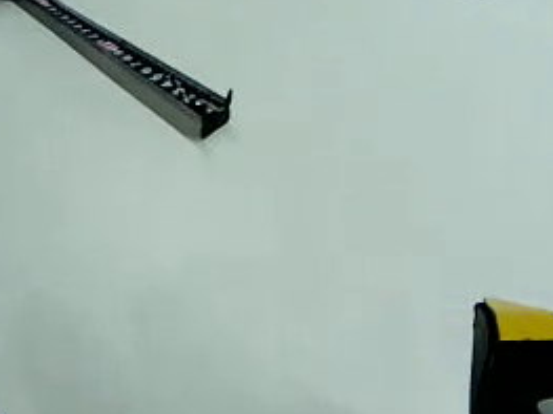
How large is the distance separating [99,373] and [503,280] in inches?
8.42

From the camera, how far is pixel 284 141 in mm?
268

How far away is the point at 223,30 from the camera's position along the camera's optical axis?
32.9 centimetres

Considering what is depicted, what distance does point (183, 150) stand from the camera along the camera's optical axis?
249mm

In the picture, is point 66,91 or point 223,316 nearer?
point 223,316

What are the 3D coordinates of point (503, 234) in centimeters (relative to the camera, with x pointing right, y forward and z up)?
(14.2, 25.6, -2.4)

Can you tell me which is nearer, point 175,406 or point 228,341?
point 175,406

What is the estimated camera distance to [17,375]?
0.519 ft

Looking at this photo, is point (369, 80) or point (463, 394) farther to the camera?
point (369, 80)

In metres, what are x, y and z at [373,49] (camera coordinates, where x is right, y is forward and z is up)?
(0.084, 0.349, 0.126)

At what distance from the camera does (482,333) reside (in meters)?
0.109

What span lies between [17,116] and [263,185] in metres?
0.156

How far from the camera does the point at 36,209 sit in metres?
0.206

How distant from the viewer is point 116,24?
310 mm

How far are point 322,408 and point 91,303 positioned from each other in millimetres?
112

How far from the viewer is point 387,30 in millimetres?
373

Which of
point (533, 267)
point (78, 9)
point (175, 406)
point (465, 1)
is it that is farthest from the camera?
point (465, 1)

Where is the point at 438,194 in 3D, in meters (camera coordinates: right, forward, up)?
(0.100, 0.266, 0.004)

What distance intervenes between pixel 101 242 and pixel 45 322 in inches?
1.95

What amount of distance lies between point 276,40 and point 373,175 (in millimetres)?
140

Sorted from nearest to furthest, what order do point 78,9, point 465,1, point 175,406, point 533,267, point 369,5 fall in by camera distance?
point 175,406, point 533,267, point 78,9, point 369,5, point 465,1

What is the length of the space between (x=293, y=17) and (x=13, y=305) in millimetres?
308

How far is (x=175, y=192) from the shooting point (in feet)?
0.759
